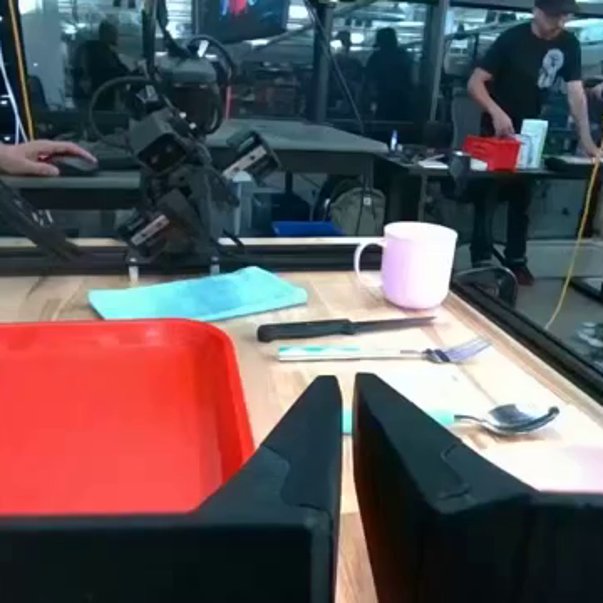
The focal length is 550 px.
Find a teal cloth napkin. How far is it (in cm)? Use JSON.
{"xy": [248, 292], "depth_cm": 65.8}
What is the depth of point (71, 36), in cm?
293.4
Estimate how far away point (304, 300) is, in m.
0.652
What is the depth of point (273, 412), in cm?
43.3
